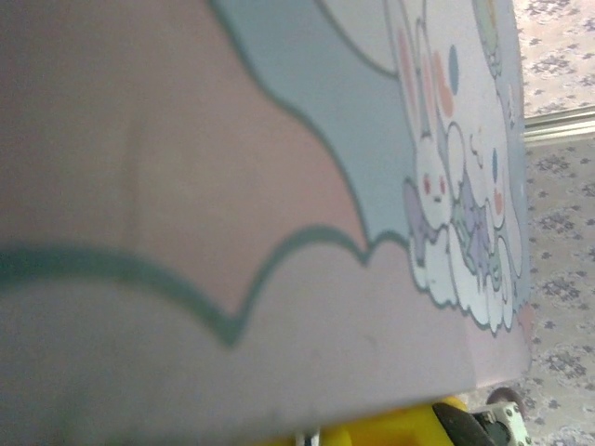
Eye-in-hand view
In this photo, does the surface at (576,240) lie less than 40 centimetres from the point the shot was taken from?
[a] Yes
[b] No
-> [b]
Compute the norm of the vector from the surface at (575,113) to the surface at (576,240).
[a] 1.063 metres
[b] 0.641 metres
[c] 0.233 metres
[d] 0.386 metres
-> [c]
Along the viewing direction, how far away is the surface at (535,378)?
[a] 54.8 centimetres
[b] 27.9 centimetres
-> [a]
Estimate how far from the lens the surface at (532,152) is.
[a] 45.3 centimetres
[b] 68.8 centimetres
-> [b]
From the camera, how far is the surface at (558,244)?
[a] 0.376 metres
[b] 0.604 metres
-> [b]
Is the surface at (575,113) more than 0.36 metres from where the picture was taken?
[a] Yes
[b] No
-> [a]
